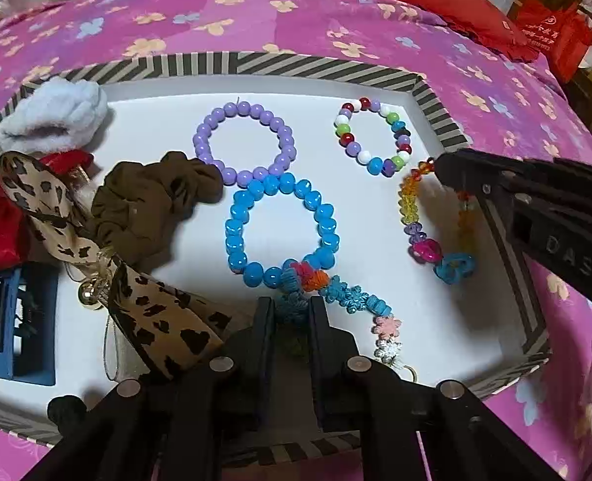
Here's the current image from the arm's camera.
The distance between the camera and the spot at pixel (434,116) comes out to 19.9 centimeters.
The spot at pixel (243,175) is at a depth of 16.3 centimeters.
The distance from the camera to the spot at pixel (189,348) is 8.7 centimeters.
The spot at pixel (229,206) sits 16.0 centimeters from the camera.
From where the picture was taken, the spot at pixel (349,303) is about 14.2 centimeters away.
Of the two, the spot at pixel (460,432) and the spot at pixel (288,161), the one nearest the camera is the spot at pixel (460,432).
Measured in 3D, the distance from the spot at pixel (434,116) to the spot at pixel (189,348) is 22.0 centimeters.
Going straight from the spot at pixel (349,303) to the spot at pixel (460,432) covers 9.2 centimeters.
